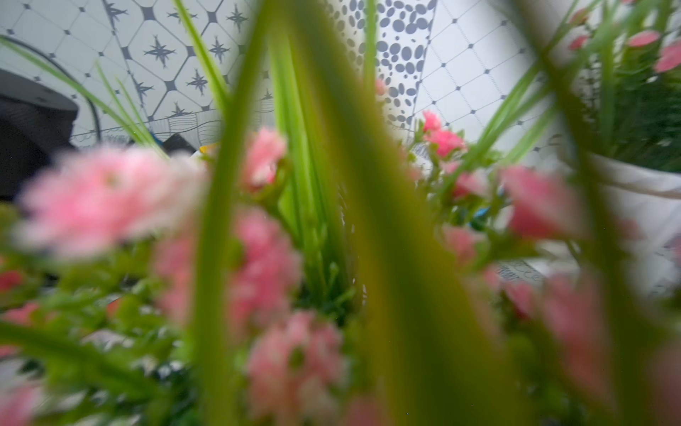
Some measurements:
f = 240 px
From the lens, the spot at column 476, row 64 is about 36.7 centimetres away.
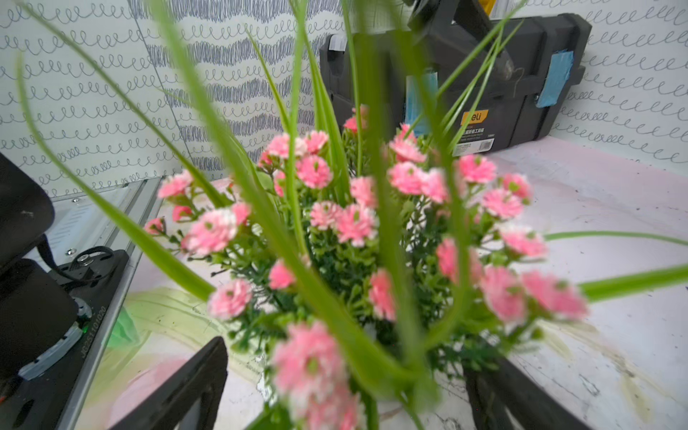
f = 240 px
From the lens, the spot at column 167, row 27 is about 35.1 centimetres away.
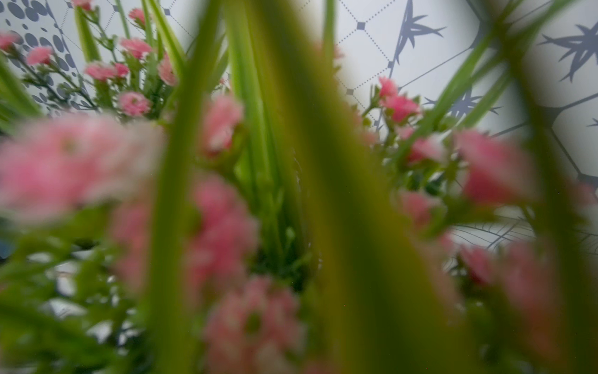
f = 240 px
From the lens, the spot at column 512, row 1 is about 17.6 centimetres away.
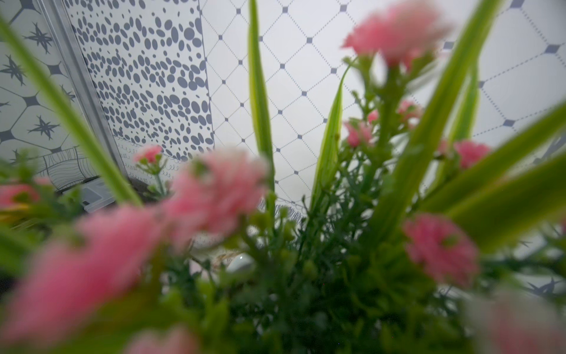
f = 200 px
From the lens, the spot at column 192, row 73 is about 33.6 centimetres away.
